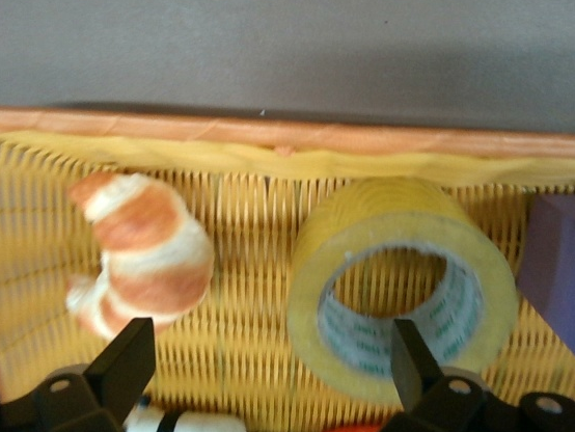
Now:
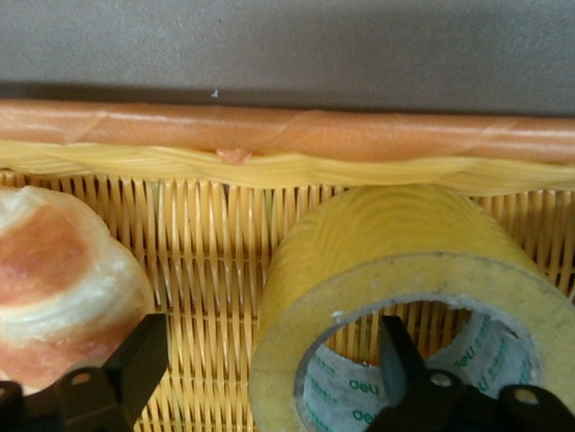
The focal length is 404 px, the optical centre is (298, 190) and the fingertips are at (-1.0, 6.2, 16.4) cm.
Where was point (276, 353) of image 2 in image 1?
[307, 282]
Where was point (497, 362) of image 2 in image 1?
[459, 303]
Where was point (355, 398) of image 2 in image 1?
[358, 335]
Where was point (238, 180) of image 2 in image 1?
[277, 173]
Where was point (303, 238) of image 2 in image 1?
[322, 213]
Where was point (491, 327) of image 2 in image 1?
[456, 280]
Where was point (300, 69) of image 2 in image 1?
[322, 96]
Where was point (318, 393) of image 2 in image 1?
[331, 326]
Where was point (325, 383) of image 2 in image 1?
[336, 322]
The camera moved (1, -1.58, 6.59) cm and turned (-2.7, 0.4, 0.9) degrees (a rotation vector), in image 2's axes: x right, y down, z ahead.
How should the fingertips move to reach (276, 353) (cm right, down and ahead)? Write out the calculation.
Match in image 1: (307, 282)
Lens distortion: small
Without the rotation = (307, 282) rotated by (2.7, -0.4, -0.9) degrees = (305, 262)
Shift in y = 262 - 353 = -91 px
Pixels from centre = 262 - 190 = 72 px
Depth = (focal length * move down - pixels from centre * move ahead) / shift = (404 * (-1.58) - 72 * 6.59) / (-91) = (-638.32 - 474.48) / (-91) = -1112.8 / (-91) = 12.2 cm
Right of the camera = (x - centre x) * depth / focal length = (276 - 298) * 12.2 / 404 = -0.7 cm
Down from the camera = (y - centre y) * depth / focal length = (353 - 190) * 12.2 / 404 = 4.9 cm
Offset = (right, down, depth) - fingertips = (-0.7, 4.9, 12.2) - (-1.0, 6.2, 16.4) = (0.3, -1.3, -4.2) cm
Between the fingers? maybe
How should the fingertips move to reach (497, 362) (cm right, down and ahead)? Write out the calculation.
Match in image 1: (459, 303)
Lens distortion: small
Without the rotation = (459, 303) rotated by (2.7, -0.4, -0.9) degrees = (455, 280)
Shift in y = 280 - 362 = -82 px
Pixels from centre = 280 - 190 = 90 px
Depth = (focal length * move down - pixels from centre * move ahead) / shift = (404 * (-1.58) - 90 * 6.59) / (-82) = (-638.32 - 593.1) / (-82) = -1231.42 / (-82) = 15.0 cm
Right of the camera ≈ 7.5 cm
Down from the camera ≈ 6.5 cm
Offset = (right, down, depth) - fingertips = (7.5, 6.5, 15.0) - (-1.0, 6.2, 16.4) = (8.5, 0.3, -1.4) cm
Between the fingers? no
